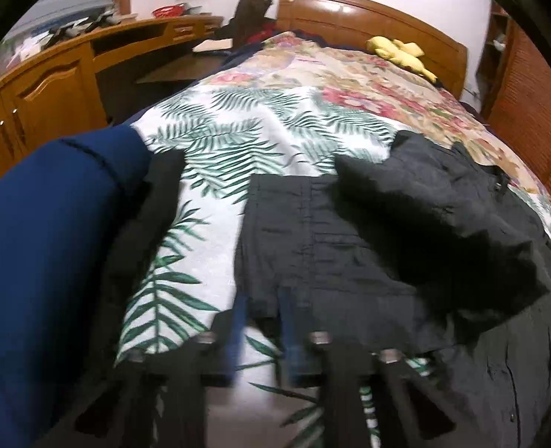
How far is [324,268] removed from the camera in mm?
133

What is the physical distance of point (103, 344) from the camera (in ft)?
0.242

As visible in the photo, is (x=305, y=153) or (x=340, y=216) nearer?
(x=340, y=216)

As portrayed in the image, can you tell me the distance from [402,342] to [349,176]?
0.117 metres

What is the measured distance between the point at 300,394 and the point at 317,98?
0.421 metres

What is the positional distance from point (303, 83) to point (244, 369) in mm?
584

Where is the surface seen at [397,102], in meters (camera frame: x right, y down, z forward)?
(0.367, -0.365, 0.541)

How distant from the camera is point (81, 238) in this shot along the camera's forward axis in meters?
0.069

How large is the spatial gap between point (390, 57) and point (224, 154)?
56.58 inches

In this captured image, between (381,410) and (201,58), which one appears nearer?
(381,410)

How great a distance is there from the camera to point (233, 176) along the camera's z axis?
0.658 feet

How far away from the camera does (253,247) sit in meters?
0.137

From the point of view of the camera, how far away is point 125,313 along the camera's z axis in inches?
3.49

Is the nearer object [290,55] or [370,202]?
[370,202]

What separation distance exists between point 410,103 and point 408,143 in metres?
0.568

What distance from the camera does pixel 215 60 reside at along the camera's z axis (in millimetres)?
884

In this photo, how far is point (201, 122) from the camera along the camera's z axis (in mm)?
278

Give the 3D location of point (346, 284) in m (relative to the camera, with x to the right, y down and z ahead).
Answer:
(0.042, 0.035, 0.127)

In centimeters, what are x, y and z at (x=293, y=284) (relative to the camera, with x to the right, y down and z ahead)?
(1.0, 3.3, 12.4)

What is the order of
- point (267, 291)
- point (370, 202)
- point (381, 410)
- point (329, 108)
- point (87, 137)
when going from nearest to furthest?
point (381, 410), point (87, 137), point (267, 291), point (370, 202), point (329, 108)

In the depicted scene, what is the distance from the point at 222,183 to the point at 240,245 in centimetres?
7.5

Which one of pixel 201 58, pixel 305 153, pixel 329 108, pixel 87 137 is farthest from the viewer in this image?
pixel 201 58

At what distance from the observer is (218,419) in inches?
2.89
